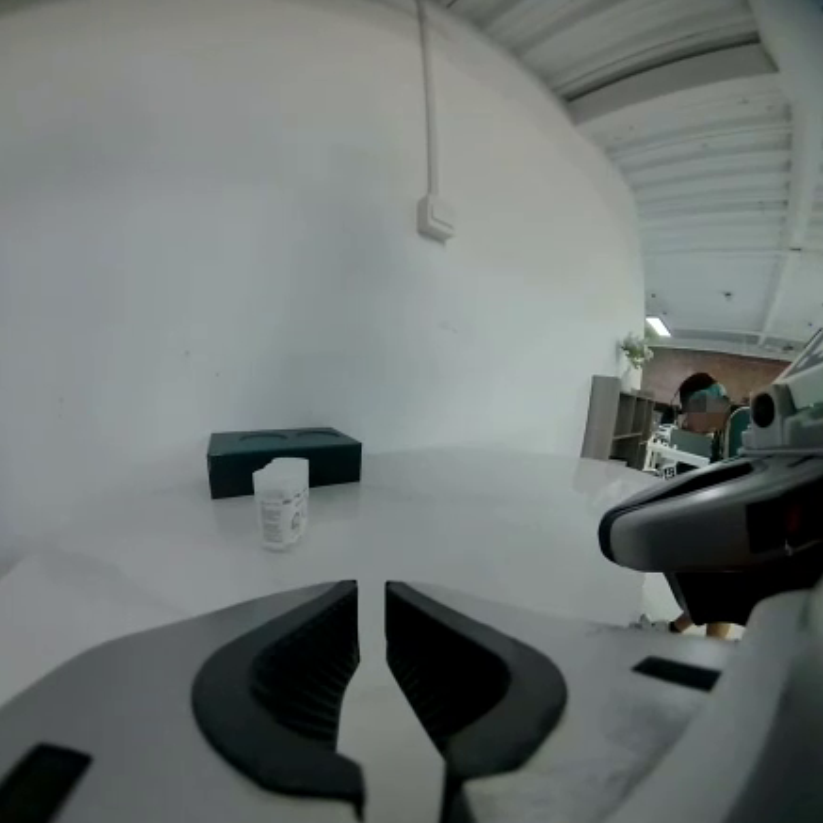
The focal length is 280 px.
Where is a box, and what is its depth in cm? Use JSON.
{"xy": [236, 452], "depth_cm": 37.6}
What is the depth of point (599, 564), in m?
0.26
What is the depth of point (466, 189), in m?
0.60
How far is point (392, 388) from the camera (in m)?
0.64
